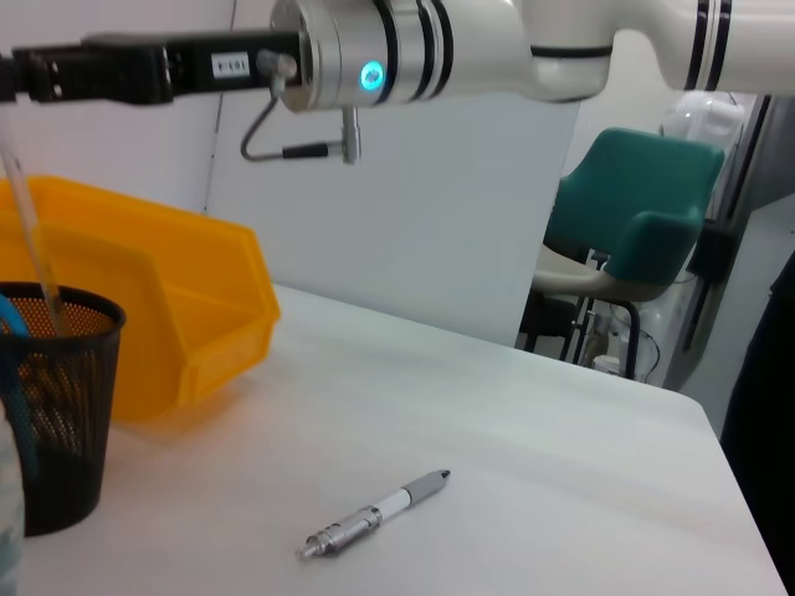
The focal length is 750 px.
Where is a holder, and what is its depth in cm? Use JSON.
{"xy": [56, 411], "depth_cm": 35.6}
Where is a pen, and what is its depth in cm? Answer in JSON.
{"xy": [374, 514], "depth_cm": 43.7}
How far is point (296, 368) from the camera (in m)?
0.658
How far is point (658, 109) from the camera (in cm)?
237.4
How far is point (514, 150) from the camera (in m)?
0.837
